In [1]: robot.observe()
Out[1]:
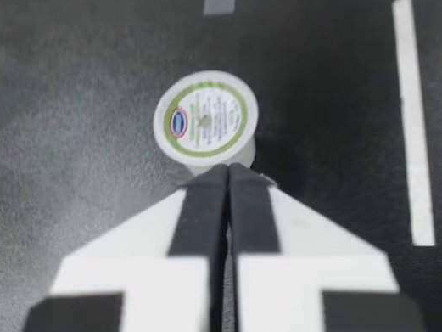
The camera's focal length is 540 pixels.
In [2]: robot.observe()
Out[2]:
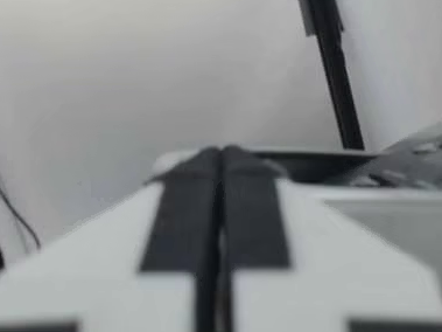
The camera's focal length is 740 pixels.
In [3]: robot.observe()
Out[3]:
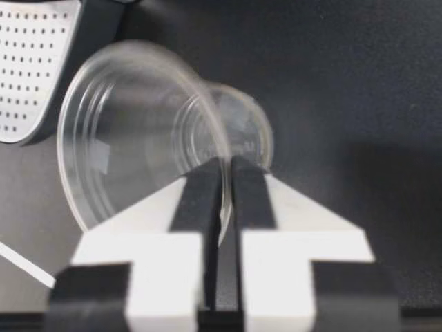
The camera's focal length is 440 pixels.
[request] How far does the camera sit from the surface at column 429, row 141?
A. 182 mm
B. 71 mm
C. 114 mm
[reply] A
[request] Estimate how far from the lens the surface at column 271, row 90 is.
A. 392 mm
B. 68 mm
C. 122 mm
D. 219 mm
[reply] D
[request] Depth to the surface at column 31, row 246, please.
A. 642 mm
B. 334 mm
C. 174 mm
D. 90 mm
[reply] B
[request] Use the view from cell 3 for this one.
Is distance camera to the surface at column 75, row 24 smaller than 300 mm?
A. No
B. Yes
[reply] B
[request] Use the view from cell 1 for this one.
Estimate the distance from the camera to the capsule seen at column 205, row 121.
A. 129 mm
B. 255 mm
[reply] B
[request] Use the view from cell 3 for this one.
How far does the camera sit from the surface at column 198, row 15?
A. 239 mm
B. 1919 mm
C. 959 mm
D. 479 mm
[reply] A
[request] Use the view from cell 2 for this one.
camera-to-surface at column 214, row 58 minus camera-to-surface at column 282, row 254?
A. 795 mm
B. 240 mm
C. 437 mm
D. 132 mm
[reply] A
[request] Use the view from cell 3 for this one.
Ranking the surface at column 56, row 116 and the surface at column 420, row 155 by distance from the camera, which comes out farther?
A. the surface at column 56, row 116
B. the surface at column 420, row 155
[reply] A
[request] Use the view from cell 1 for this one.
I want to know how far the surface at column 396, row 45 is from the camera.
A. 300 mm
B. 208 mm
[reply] A
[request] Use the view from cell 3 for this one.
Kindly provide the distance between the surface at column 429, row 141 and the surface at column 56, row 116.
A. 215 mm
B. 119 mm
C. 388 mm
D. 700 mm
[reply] A
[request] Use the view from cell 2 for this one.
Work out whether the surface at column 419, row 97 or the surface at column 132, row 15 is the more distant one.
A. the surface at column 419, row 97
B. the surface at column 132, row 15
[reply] B
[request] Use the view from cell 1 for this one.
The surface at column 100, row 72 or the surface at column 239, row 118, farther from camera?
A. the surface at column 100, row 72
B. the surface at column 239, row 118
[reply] A
